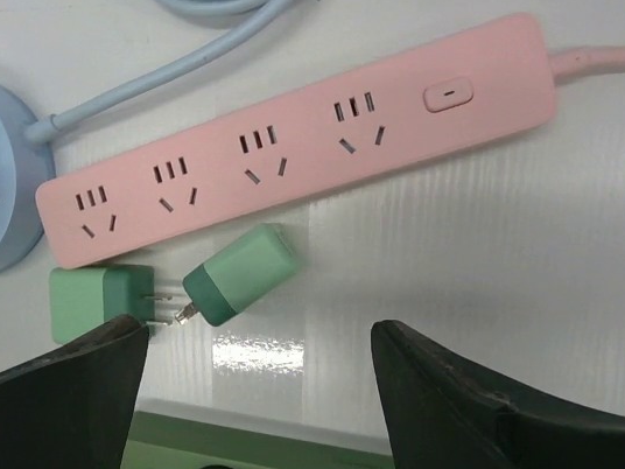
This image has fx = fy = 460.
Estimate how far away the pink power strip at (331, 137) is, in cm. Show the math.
Real span ≈ 24.9 cm
Opposite edges: (47, 237), (589, 48)
Span in pixels = √((589 - 47)² + (237 - 48)²) = 574 px
Depth = focal length · real span / span in pixels = 460 · 24.9 / 574 = 20.0 cm
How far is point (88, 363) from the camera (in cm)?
10.3
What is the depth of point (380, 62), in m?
0.183
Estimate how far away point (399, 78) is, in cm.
18.2
